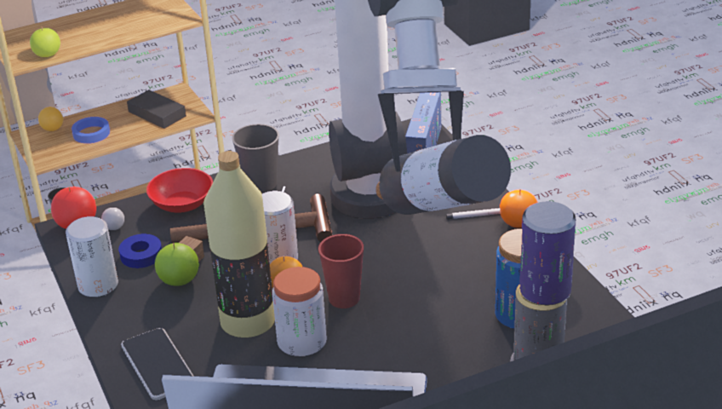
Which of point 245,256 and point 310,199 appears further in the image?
point 310,199

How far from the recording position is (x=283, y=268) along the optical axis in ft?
6.702

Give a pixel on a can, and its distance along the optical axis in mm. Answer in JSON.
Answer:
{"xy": [280, 225], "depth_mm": 2068}

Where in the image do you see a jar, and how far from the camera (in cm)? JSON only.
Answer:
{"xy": [299, 311], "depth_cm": 189.0}

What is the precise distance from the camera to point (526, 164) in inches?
148.65

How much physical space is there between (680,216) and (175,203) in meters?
1.748

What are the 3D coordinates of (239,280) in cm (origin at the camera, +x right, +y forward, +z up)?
(-18.4, 192.5, -11.6)

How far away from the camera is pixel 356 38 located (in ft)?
6.767

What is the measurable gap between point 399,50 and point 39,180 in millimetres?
2280

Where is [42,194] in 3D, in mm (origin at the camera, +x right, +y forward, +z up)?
(-943, 3753, 29)

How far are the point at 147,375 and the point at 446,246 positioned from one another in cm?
56.0

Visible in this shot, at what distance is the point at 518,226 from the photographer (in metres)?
2.174

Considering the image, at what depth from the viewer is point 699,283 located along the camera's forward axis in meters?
3.293

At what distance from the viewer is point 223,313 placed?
198.1cm

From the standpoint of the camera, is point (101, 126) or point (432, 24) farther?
point (101, 126)

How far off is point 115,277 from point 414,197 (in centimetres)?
60.2

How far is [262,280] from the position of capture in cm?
194.6

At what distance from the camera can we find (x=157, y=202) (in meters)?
2.239
